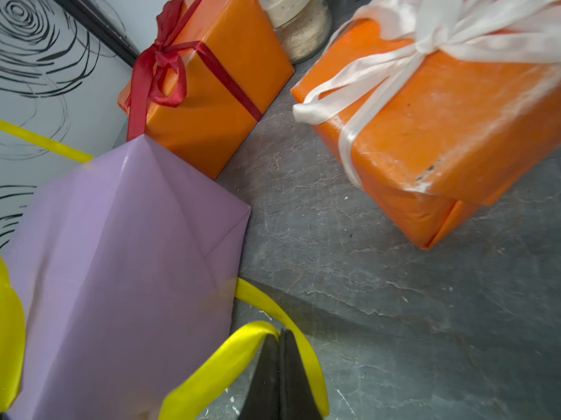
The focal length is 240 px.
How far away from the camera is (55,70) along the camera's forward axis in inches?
21.80

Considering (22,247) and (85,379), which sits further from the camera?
(22,247)

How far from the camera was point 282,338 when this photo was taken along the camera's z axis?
8.7 centimetres

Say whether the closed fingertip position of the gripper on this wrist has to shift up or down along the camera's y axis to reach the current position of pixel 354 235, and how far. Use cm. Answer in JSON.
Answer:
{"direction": "up", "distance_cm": 3.1}

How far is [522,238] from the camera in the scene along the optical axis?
0.144 m

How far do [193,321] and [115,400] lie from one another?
61mm

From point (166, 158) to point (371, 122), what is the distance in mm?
149

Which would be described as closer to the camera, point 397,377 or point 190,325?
point 397,377

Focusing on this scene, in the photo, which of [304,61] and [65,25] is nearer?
[304,61]

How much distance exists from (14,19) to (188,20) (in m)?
0.539

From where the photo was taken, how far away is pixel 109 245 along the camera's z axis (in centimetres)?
14.5

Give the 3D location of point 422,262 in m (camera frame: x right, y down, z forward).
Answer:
(0.100, 0.034, 0.167)

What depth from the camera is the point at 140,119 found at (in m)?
0.239

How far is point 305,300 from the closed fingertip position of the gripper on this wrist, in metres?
0.109

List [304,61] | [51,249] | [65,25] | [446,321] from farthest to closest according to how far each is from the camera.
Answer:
[65,25], [304,61], [51,249], [446,321]

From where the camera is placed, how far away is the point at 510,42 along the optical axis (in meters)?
0.106

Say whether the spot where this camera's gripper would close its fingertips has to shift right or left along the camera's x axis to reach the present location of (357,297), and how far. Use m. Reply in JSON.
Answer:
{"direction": "right", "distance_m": 0.059}

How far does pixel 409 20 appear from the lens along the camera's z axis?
139 mm

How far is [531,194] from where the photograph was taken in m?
0.150

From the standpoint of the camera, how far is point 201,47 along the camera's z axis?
0.771 ft

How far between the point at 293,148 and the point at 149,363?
223mm

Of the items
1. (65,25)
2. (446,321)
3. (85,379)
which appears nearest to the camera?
(85,379)

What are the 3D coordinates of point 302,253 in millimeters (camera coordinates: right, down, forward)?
(20, 38, 217)

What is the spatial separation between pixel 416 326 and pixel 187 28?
353mm

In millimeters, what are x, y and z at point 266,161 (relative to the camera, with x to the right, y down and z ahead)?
(-17, -56, 285)

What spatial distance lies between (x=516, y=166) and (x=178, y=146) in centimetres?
28.5

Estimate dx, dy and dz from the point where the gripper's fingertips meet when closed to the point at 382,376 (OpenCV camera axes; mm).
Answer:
(67, 52, 60)
